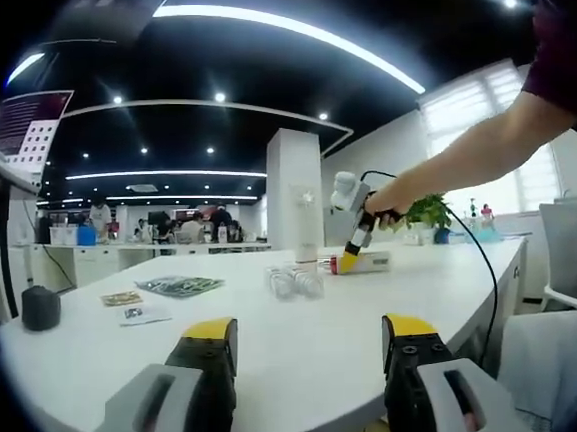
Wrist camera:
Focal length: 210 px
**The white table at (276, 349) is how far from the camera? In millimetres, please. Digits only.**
134

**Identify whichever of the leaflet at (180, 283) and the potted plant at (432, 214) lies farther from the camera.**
potted plant

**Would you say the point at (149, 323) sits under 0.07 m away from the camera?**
no

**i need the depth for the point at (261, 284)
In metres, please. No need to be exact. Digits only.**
0.35

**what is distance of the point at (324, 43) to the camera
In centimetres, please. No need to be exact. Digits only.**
160

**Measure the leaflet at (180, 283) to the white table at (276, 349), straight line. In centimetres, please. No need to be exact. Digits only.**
26

